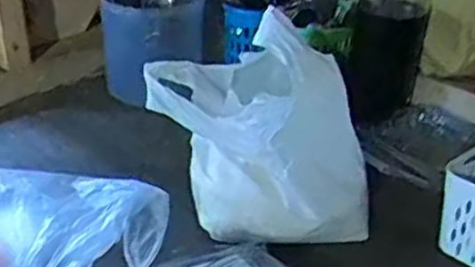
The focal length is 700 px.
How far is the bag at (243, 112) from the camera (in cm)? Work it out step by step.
Endpoints: (264, 12), (367, 239)
True size ≈ 24.7 cm
Size in the image = √((367 − 264)² + (239 − 12)²) = 249 px
Distance = focal length × true size / size in the image = 700 × 24.7 / 249 = 69.4 cm
